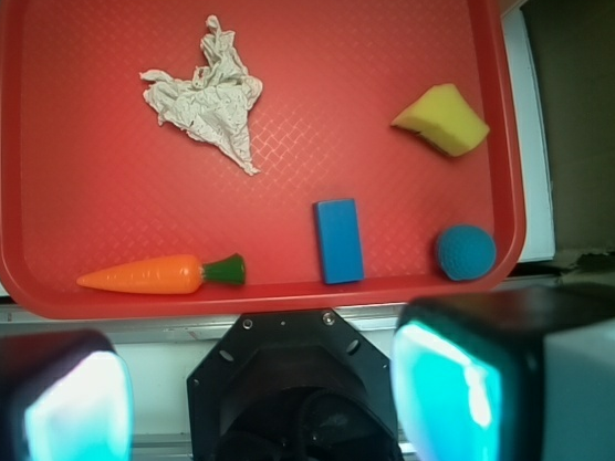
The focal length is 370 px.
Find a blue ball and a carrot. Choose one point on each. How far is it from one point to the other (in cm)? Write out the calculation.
Blue ball: at (466, 251), depth ~ 26.1 cm
Carrot: at (178, 273), depth ~ 26.3 cm
Difference in the image plane ~ 21.0 cm
Depth difference = 26.3 - 26.1 = 0.2 cm
Total distance = sqrt(difference in the image plane**2 + depth difference**2) = sqrt(21.0**2 + 0.2**2) = 21.0 cm
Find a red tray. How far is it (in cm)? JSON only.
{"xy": [345, 34], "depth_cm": 29.4}
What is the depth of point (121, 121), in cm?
28.1
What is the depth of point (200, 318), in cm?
27.8
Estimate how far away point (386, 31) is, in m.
0.296
